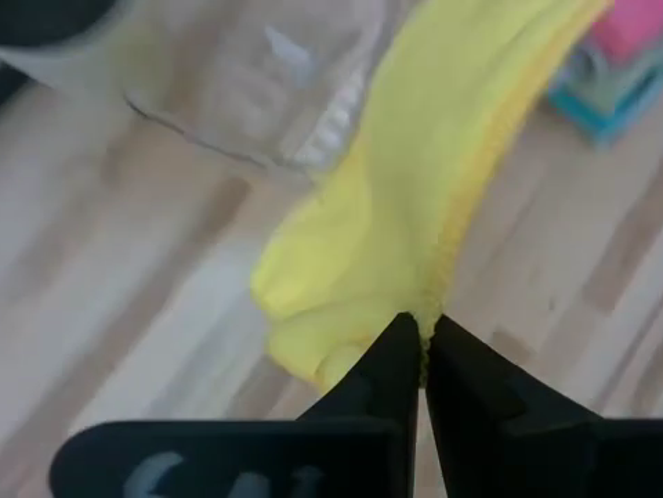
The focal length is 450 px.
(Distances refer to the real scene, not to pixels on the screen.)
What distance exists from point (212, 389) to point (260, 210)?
0.168 metres

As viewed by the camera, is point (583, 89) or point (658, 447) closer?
point (658, 447)

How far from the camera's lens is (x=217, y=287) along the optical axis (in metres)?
0.423

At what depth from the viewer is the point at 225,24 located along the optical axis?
45.2cm

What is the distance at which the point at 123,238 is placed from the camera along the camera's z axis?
16.81 inches

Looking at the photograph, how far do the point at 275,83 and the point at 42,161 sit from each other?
225mm

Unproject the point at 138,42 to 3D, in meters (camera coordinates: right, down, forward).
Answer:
(-0.142, -0.154, 0.347)

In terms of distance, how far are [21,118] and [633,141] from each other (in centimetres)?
60.3

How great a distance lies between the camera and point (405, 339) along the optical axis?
0.086 meters

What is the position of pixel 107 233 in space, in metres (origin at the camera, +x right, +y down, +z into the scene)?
(-0.203, -0.014, 0.427)

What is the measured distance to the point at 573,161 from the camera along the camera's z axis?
44.1 cm

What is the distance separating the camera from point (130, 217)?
429 mm

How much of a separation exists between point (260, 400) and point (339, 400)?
37.3cm

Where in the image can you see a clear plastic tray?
[254, 90]

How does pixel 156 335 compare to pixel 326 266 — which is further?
pixel 156 335

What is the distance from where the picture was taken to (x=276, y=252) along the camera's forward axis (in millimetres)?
210

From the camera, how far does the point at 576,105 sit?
16.56 inches

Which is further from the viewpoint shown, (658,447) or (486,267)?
(486,267)
